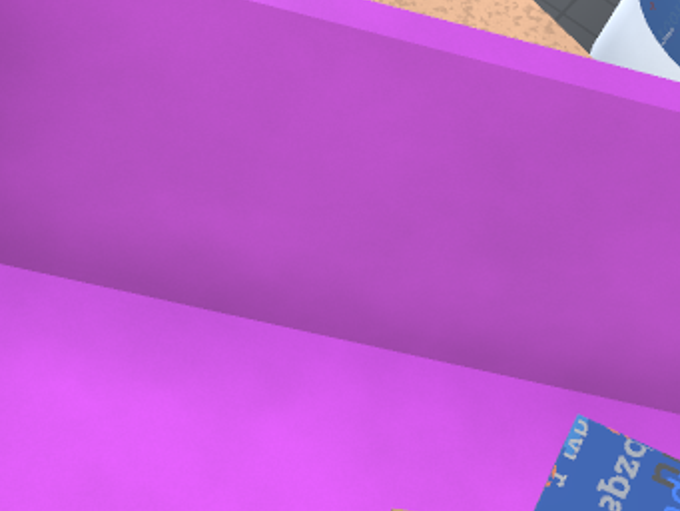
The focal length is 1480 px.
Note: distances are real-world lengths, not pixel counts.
Q1. distance from the spot at pixel [351, 172] to the spot at pixel [188, 352]? Answer in a sentence.
A1. The spot at pixel [351, 172] and the spot at pixel [188, 352] sit about 3.0 inches from each other.

Q2. Please report the distance between the lens and the spot at pixel [631, 186]. Answer in a sentence.
A2. The spot at pixel [631, 186] is at a depth of 14.6 inches.

Q3. the spot at pixel [58, 74] or the spot at pixel [188, 352] nearer to camera
Answer in a sentence.
A3. Of the spot at pixel [58, 74] and the spot at pixel [188, 352], the lower depth value goes to the spot at pixel [58, 74].

Q4. What's the depth of the spot at pixel [481, 488] in this frame? Answer in a sentence.
A4. The spot at pixel [481, 488] is at a depth of 16.3 inches.

Q5. Can you tell how much farther the camera is from the spot at pixel [463, 468] than from the spot at pixel [38, 46]? Answer in a sentence.
A5. How much farther the spot at pixel [463, 468] is than the spot at pixel [38, 46] from the camera: 2.9 inches.

Q6. What's the depth of the spot at pixel [351, 172] in this frame? Answer in a sentence.
A6. In this image, the depth of the spot at pixel [351, 172] is roughly 14.7 inches.

